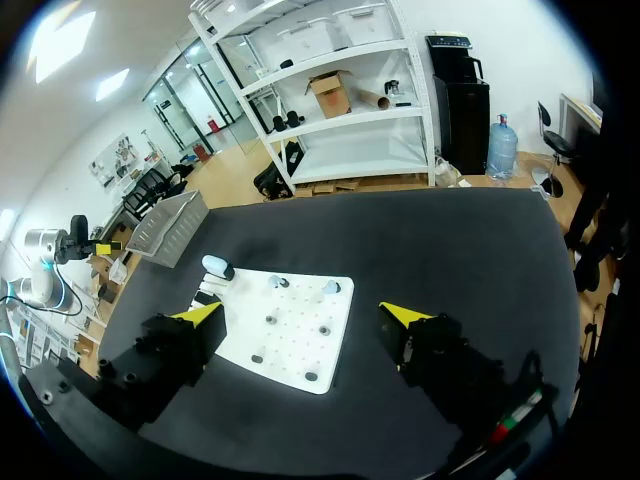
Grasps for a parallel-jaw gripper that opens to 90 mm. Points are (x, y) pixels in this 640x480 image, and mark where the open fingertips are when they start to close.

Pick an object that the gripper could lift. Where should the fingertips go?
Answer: [[213, 286], [229, 255]]

